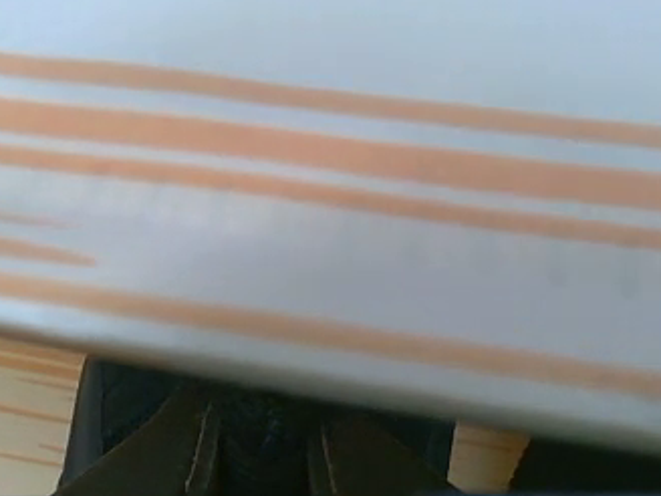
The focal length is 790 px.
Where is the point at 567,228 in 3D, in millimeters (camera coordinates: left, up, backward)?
(-17, 1, -57)

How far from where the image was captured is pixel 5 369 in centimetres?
22.2

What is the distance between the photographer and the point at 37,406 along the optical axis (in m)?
0.21

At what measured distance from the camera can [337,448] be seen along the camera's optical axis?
0.314ft

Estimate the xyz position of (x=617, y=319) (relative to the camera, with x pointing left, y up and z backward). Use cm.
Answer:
(-2.0, -0.5, -5.6)

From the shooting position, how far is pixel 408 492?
0.269 ft

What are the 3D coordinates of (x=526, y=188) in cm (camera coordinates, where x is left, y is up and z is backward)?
(-1.4, 0.4, -5.8)

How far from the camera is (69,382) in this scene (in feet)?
0.72

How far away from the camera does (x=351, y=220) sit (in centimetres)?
5.7

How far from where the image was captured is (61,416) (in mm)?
213

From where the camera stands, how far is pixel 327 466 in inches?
3.58

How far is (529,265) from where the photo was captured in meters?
0.06
